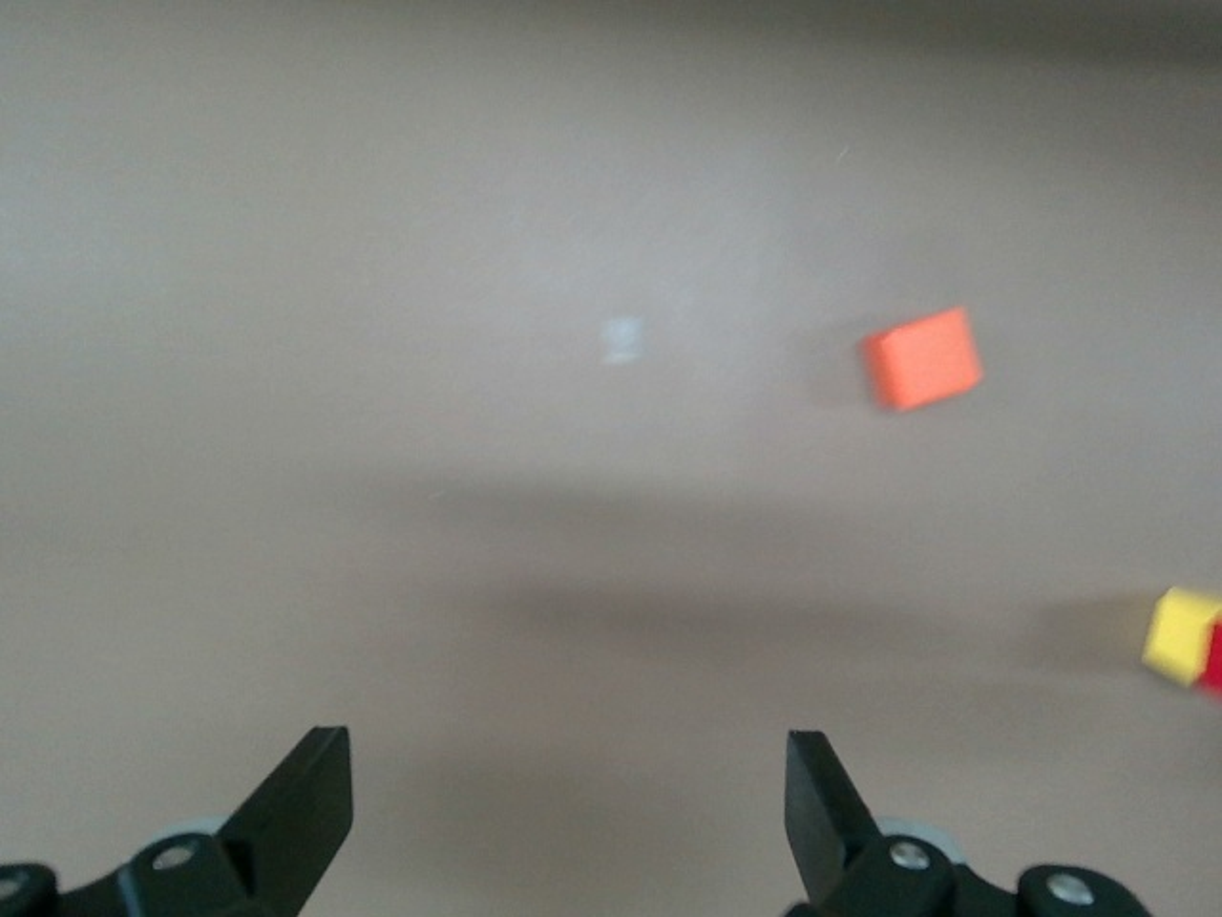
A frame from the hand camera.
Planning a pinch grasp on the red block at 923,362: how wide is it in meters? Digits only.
0.066
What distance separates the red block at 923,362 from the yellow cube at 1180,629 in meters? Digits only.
0.266
